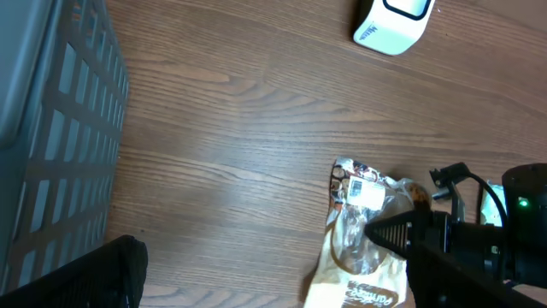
(1) Does aligning the hand with the white barcode label at (x=367, y=192) involve moving right?
Solution: Yes
(2) Question for the scene: gripper goes 10 cm ahead in its facing direction — is the white barcode label at (x=367, y=192) still beyond it?
Solution: Yes
